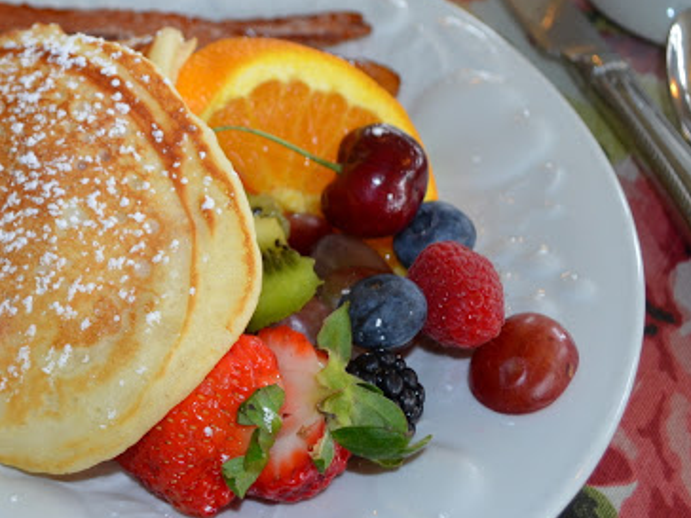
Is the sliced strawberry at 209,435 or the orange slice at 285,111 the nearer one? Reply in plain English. The sliced strawberry is nearer.
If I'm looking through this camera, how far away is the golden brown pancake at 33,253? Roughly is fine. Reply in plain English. Somewhere near 0.37 m.
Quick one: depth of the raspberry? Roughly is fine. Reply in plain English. It's roughly 0.37 m from the lens.
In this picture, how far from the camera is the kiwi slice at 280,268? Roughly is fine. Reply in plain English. Maybe 0.38 m.
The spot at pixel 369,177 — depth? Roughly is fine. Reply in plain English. Looks like 0.39 m.
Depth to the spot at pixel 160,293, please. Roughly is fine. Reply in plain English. Looks like 0.36 m.
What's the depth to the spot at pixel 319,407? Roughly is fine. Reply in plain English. It's about 0.35 m away.
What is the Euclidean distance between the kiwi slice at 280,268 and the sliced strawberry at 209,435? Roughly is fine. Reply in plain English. 0.05 m
